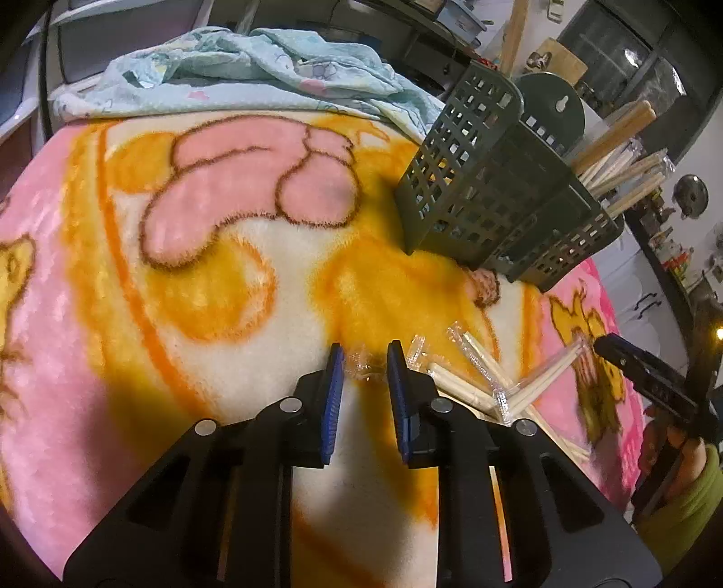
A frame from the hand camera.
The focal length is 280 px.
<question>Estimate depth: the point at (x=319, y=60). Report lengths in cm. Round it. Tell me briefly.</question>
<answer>The scene depth at the point at (x=319, y=60) is 24 cm.</answer>
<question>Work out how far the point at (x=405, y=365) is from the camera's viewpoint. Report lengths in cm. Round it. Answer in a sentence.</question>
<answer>Along the camera's viewing axis, the point at (x=405, y=365) is 10 cm out.</answer>
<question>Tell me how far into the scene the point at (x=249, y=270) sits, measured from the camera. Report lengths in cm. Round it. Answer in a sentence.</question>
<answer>The camera is separated from the point at (x=249, y=270) by 12 cm.</answer>
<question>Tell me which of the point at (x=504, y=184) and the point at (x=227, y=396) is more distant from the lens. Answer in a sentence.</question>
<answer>Of the point at (x=504, y=184) and the point at (x=227, y=396), the one with the larger depth is the point at (x=504, y=184).</answer>
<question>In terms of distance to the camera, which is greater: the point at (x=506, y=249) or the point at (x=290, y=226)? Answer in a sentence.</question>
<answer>Between the point at (x=290, y=226) and the point at (x=506, y=249), the one that lies farther from the camera is the point at (x=506, y=249).</answer>
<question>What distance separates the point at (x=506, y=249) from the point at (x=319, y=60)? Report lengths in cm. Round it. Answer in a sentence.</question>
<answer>Measured point to point, the point at (x=506, y=249) and the point at (x=319, y=60) are 29 cm apart.</answer>
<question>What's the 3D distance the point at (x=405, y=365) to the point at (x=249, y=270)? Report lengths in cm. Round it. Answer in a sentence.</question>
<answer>The distance from the point at (x=405, y=365) to the point at (x=249, y=270) is 8 cm.</answer>
